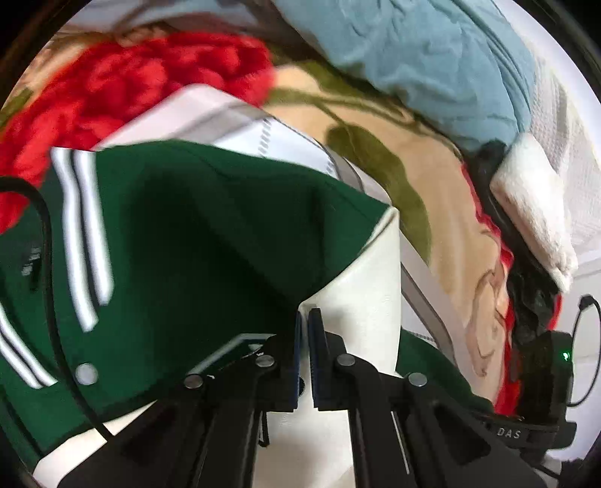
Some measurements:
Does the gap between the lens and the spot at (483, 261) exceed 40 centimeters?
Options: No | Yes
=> No
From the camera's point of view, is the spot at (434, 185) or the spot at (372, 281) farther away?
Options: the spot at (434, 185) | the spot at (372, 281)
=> the spot at (434, 185)
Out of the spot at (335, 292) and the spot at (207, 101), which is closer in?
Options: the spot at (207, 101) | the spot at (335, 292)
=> the spot at (335, 292)
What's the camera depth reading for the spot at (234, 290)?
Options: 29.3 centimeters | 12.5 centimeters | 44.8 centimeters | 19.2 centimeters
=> 12.5 centimeters
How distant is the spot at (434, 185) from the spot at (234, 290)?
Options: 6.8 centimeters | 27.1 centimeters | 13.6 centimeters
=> 27.1 centimeters
